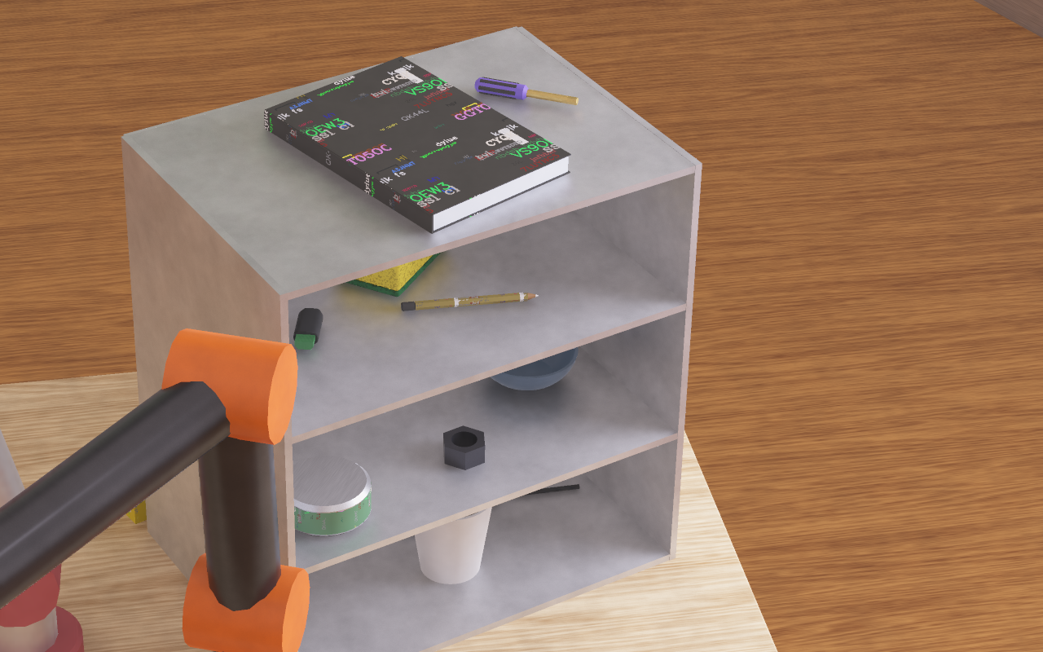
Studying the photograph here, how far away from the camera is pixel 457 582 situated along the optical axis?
272.4 centimetres

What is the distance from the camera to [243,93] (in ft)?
16.567

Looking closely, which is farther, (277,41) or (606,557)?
(277,41)

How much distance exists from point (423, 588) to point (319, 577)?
0.104 m

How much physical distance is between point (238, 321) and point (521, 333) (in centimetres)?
28.0

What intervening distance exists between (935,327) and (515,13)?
1259 millimetres

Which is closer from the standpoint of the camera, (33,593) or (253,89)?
(33,593)

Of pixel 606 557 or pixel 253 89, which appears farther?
pixel 253 89

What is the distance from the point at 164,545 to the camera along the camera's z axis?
276.4 centimetres

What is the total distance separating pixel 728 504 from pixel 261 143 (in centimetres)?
166.9

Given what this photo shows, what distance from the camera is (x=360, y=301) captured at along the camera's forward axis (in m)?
2.596

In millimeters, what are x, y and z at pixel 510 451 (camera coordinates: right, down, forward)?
(-11, 120, 2657)

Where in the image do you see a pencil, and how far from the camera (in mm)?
(467, 301), 2588 mm

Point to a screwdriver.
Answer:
(517, 91)

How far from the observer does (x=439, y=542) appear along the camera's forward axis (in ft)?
8.816

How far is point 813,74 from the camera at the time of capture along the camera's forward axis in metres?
5.156

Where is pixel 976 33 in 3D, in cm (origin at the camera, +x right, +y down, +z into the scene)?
(87.0, -56.0, 530.8)

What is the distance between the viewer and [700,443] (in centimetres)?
418.3

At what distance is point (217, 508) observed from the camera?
234.5 centimetres
